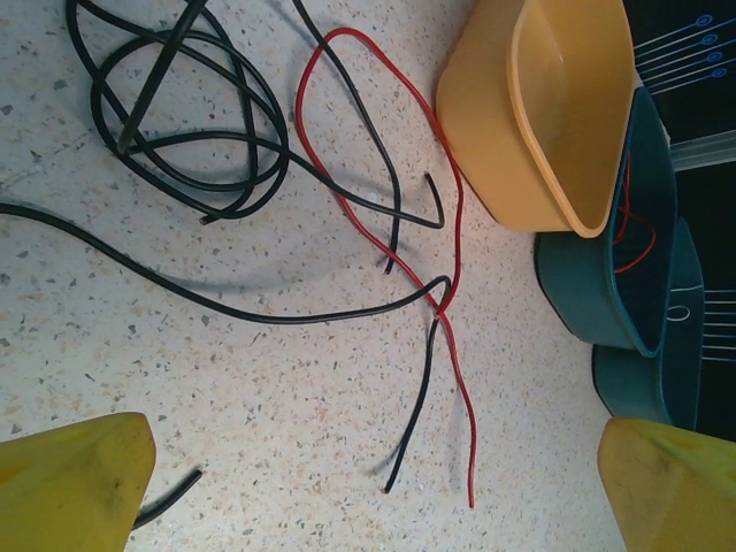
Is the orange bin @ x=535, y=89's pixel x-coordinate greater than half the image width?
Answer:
yes
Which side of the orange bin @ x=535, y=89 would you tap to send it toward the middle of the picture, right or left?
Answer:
right
